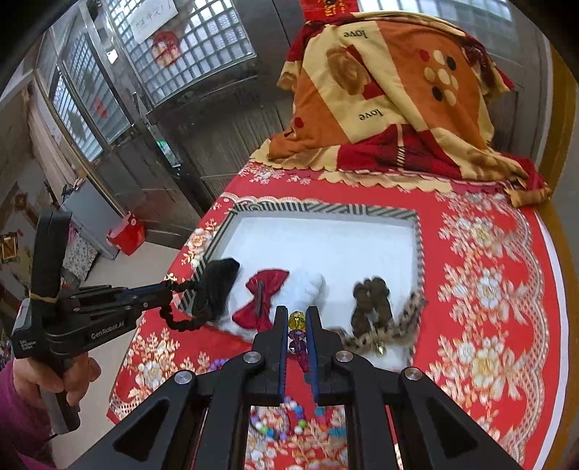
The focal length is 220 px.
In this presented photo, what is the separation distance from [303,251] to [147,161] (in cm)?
118.2

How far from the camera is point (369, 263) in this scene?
1.001ft

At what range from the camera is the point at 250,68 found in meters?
0.542

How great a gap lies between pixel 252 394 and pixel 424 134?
52.2cm

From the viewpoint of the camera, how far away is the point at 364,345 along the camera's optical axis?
22.6 centimetres

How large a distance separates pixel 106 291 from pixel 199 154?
1032mm

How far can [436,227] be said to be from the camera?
0.309m

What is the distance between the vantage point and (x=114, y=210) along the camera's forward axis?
6.585 ft

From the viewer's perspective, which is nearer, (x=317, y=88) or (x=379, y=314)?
(x=379, y=314)

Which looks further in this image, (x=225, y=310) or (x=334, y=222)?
(x=334, y=222)

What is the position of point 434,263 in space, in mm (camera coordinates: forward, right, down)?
(277, 207, 9)

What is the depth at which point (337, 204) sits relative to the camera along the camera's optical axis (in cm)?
33.9

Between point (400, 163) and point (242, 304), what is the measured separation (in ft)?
1.318

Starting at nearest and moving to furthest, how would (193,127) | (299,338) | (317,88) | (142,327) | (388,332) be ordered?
(299,338), (388,332), (142,327), (317,88), (193,127)

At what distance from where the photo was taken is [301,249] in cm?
35.3

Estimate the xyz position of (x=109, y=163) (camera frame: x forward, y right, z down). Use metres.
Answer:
(1.321, -1.574, -0.801)

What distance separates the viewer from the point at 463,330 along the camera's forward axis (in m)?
0.211
